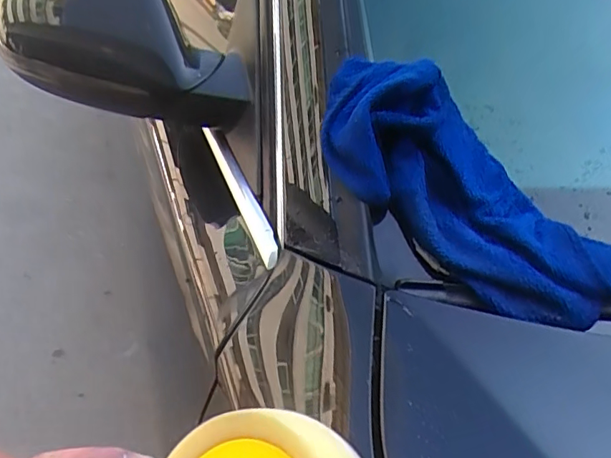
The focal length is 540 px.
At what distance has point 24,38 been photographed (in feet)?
2.568

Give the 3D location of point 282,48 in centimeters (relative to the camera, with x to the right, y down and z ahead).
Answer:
(-1.9, -15.1, 44.8)

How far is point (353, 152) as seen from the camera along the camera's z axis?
0.402 metres

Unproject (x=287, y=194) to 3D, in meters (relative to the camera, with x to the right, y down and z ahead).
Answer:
(-0.014, -0.028, 0.426)

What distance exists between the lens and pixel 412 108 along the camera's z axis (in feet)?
1.333

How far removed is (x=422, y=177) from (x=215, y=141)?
27.4 cm

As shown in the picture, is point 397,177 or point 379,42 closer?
point 397,177

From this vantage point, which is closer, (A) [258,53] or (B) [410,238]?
(B) [410,238]

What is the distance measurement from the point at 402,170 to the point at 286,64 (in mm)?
141

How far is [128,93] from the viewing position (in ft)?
1.881

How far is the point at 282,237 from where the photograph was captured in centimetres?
42.5

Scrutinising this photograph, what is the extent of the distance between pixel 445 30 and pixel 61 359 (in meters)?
1.460

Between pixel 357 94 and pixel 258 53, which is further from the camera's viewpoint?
pixel 258 53

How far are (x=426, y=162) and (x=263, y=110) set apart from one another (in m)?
0.157

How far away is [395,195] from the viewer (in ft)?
1.314

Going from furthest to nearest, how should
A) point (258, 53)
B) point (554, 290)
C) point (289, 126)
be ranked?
1. point (258, 53)
2. point (289, 126)
3. point (554, 290)

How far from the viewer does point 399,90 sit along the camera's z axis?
403mm

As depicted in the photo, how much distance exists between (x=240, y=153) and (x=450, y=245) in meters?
0.277

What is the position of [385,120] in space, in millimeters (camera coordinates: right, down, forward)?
(58, -79, 395)

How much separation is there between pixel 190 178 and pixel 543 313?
0.470 metres

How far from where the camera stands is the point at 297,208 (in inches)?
16.82

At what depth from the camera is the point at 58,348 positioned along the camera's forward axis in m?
1.540

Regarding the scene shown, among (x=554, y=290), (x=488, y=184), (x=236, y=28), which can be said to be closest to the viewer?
(x=554, y=290)
